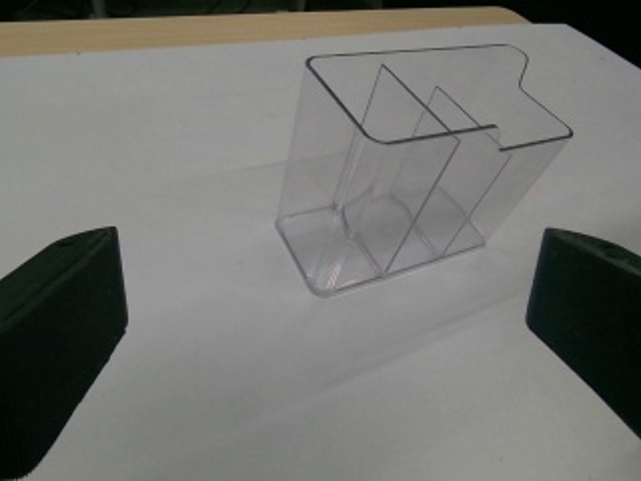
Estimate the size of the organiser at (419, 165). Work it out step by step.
Physical span ≈ 13.7 cm
Edges: (284, 177), (552, 160)
Span in the image = sqrt((552 - 284)^2 + (177 - 160)^2) = 269 px
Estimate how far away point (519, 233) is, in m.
0.29
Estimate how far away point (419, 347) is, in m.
0.22
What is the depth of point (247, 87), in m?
0.34
